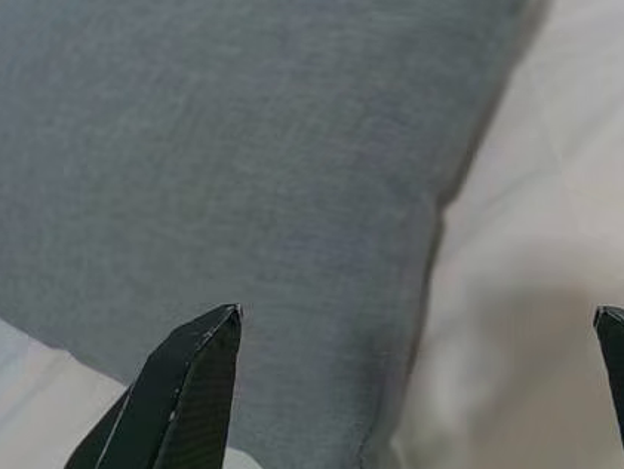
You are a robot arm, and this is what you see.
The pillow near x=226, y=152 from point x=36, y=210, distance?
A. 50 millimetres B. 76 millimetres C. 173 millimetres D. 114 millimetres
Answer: D
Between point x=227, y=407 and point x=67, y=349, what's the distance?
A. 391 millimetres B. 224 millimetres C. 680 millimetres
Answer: B
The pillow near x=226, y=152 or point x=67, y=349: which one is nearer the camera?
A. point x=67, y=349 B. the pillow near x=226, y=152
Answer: B
